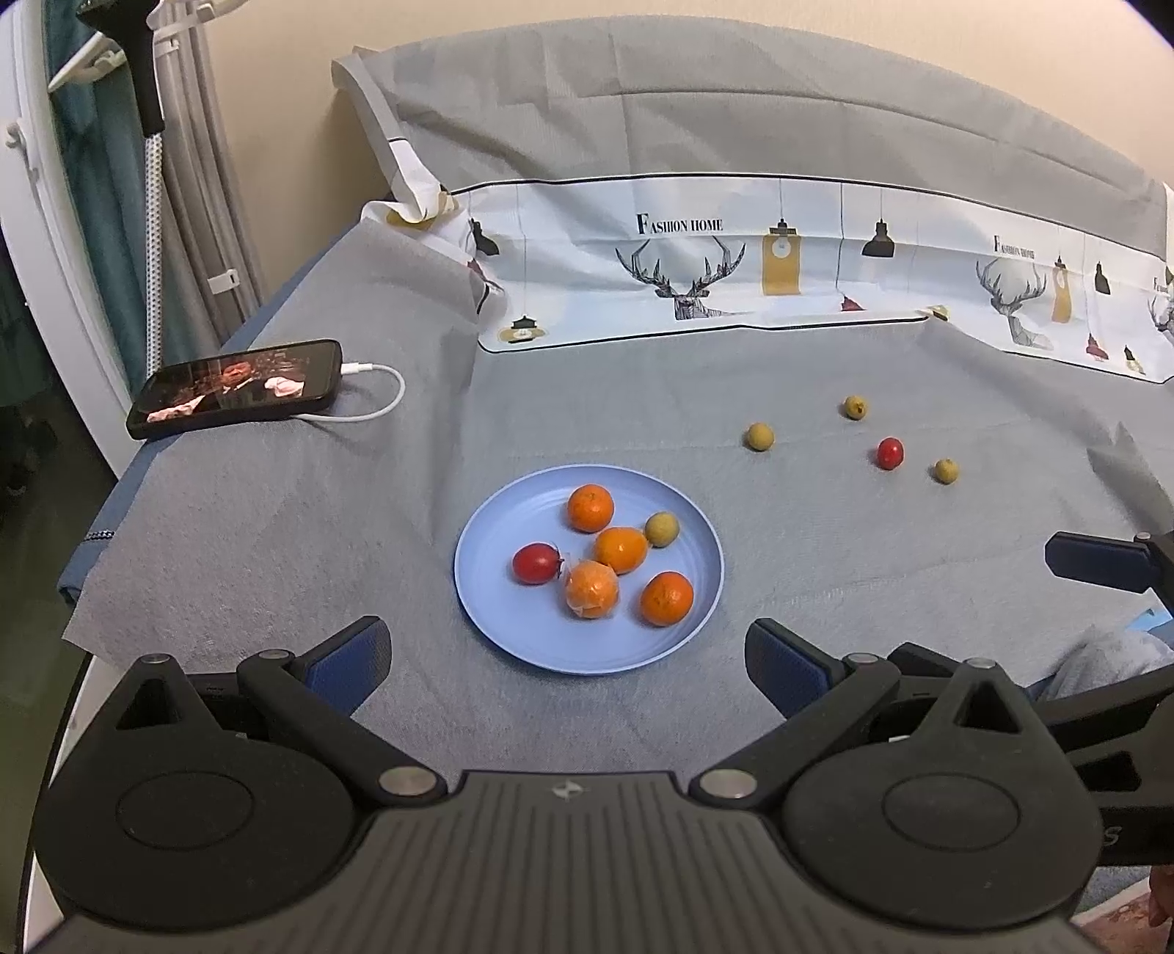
Tell me how far it is between the red fruit at <890, 452> and the glossy red tomato at <536, 564>.
14.5 inches
how wide the pale blue round plate at <532, 624> is?
7.8 inches
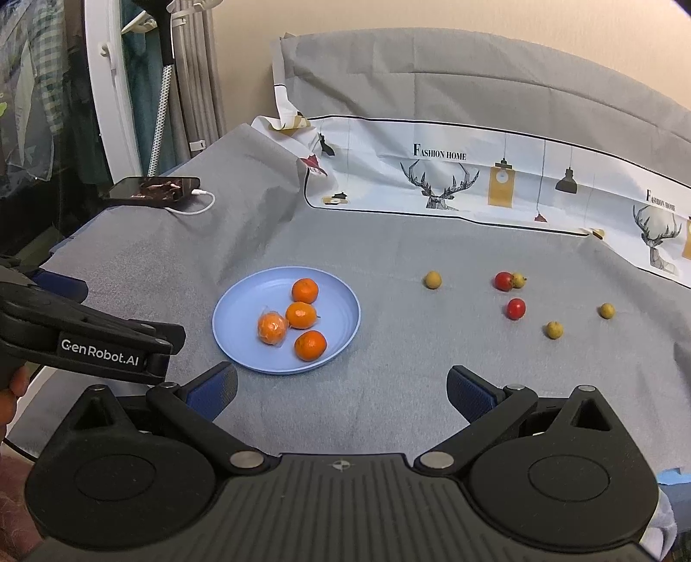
Tell me how far it is between the small red tomato at <517, 307> and the bare orange at <310, 344>.
11.9 inches
how wide the bare orange at <310, 344> is?
1.5 inches
